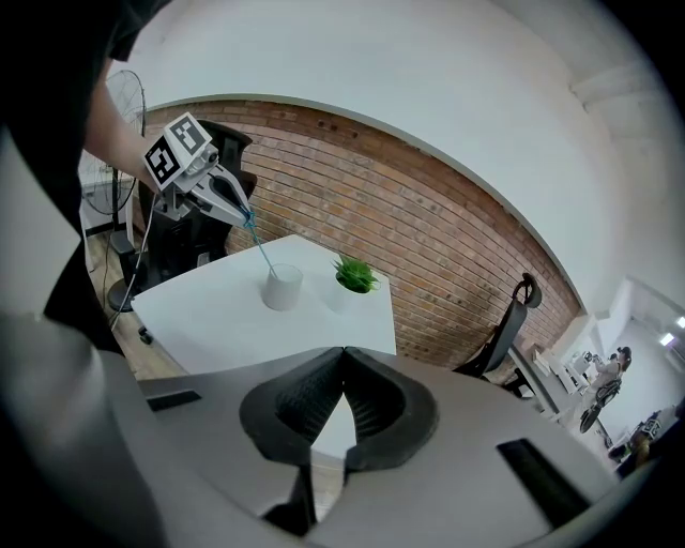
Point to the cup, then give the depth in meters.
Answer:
[282, 288], 0.360 meters

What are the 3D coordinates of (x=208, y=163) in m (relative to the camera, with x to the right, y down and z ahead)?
(-0.213, -0.170, 0.182)

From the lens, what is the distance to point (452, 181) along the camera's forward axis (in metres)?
0.711

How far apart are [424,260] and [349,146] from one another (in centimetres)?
76.3

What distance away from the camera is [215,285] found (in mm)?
361

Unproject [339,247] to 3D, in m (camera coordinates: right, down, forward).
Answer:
(-0.021, -0.136, 0.940)

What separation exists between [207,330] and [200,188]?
0.261 metres

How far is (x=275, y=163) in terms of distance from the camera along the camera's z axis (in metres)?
0.794

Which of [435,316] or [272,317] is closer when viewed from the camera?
[272,317]

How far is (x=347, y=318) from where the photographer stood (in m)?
0.471

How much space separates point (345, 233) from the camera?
2.968ft

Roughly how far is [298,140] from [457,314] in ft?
4.958

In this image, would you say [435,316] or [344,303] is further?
[435,316]

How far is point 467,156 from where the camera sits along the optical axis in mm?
552

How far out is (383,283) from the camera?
0.818 meters

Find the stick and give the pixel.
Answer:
(260, 248)

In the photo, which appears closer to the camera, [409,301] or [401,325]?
[409,301]

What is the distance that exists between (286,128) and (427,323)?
1.548m

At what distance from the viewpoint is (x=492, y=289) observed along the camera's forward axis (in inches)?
35.36
